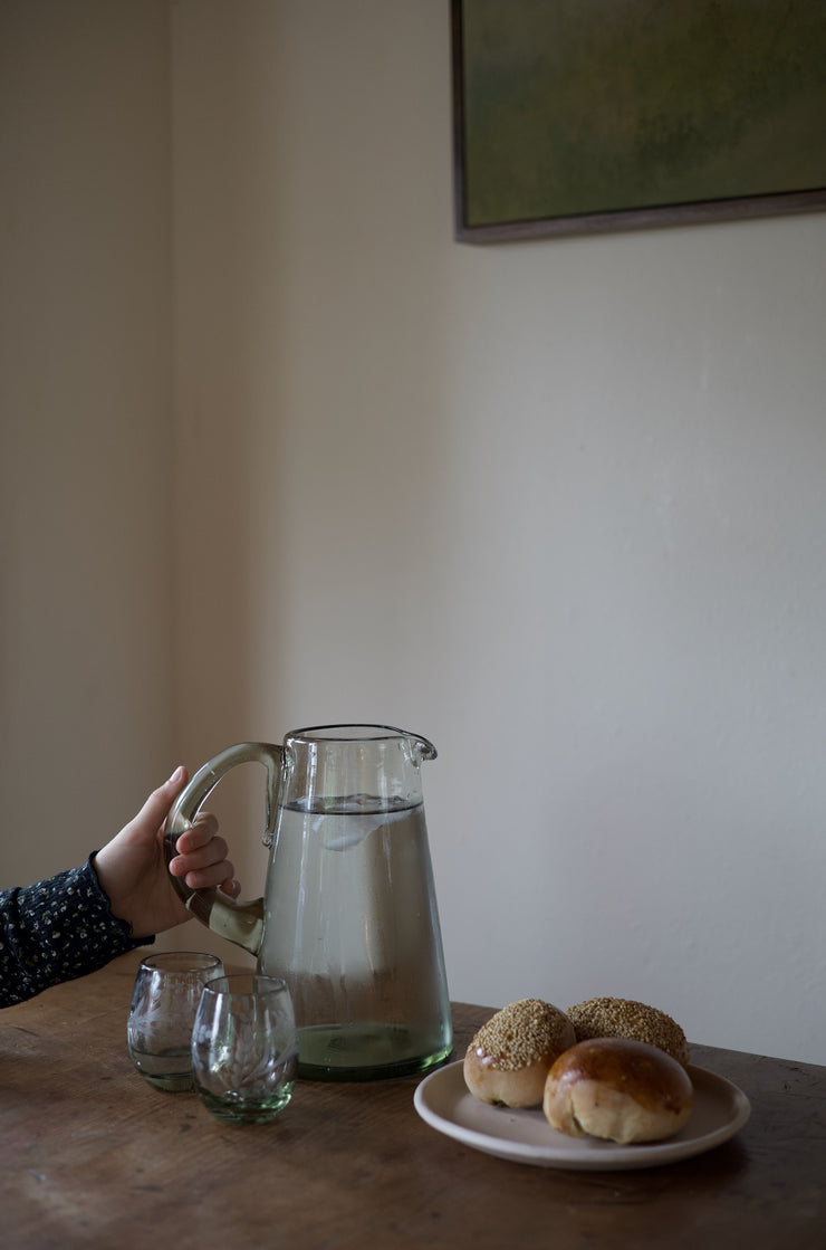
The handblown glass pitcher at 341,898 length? 25.4 cm
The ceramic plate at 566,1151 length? 21.0 cm
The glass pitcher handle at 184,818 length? 13.8 cm
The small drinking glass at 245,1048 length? 10.0 cm
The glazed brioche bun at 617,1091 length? 9.4 cm
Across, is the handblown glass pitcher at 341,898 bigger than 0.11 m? yes
